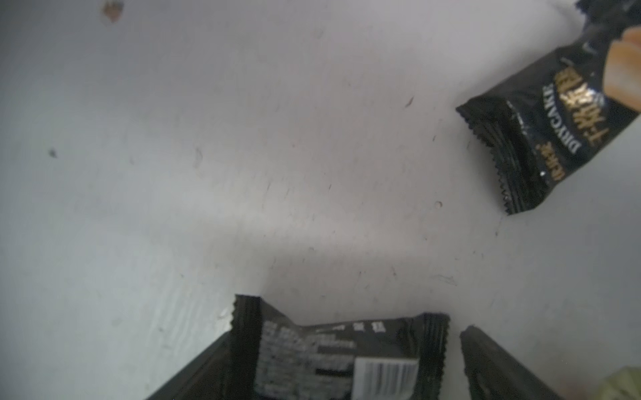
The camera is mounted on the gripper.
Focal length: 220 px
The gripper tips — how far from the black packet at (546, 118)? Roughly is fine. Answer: 12 centimeters.
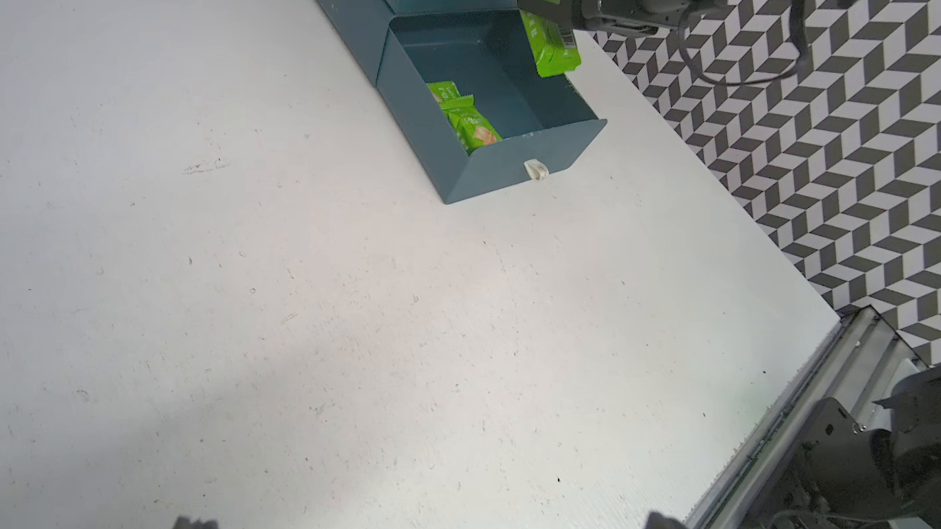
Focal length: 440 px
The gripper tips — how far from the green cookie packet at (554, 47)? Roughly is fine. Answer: 36 centimeters.
